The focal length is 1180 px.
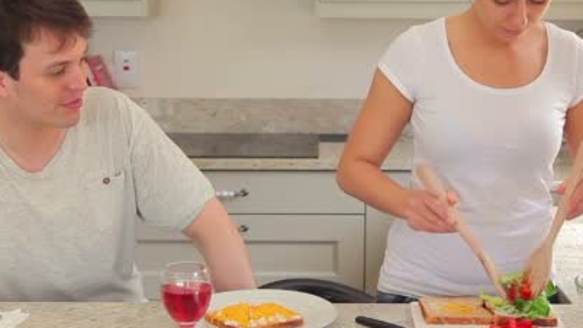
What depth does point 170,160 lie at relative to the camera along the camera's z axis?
7.11 feet

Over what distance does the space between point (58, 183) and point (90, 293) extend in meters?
0.21

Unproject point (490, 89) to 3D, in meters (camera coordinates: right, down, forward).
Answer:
(0.36, -0.13, 2.11)

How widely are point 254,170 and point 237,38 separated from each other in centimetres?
70

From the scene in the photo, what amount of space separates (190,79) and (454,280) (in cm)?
217

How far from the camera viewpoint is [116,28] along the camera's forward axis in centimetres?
412

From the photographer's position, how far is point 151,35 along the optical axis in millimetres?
4135

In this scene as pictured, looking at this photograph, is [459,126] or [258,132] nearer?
[459,126]

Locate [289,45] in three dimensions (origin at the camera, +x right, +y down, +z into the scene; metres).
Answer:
(-0.01, -0.42, 4.14)

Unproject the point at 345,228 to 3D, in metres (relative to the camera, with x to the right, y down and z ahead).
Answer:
(0.17, 0.20, 3.65)

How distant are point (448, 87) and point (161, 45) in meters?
2.18

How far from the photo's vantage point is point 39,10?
2.01 meters

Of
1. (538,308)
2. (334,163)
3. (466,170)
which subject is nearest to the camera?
(538,308)

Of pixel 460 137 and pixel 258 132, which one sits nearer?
pixel 460 137

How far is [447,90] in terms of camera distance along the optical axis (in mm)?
2110

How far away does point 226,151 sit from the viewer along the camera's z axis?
379 cm

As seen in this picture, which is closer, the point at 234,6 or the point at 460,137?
the point at 460,137

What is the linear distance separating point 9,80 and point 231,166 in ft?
5.20

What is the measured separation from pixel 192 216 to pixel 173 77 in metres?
2.07

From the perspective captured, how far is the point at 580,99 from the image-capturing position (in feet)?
7.09

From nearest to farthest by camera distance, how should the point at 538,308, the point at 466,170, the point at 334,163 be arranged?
the point at 538,308 < the point at 466,170 < the point at 334,163

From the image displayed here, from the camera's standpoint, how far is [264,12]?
4.12 meters

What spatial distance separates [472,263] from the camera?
2156mm
